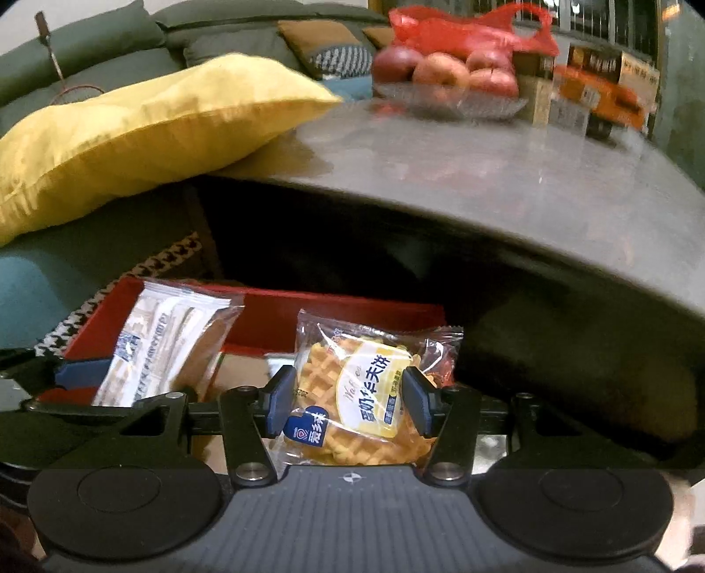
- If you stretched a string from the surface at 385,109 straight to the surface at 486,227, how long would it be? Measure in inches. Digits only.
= 14.5
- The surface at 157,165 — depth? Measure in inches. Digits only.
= 7.7
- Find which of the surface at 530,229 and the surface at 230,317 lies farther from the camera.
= surface at 230,317
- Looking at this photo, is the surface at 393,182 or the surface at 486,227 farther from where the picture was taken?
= surface at 393,182
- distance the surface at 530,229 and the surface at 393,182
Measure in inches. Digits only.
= 3.6
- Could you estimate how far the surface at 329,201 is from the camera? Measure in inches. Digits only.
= 8.1
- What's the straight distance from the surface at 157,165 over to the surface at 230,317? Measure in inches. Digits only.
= 5.1
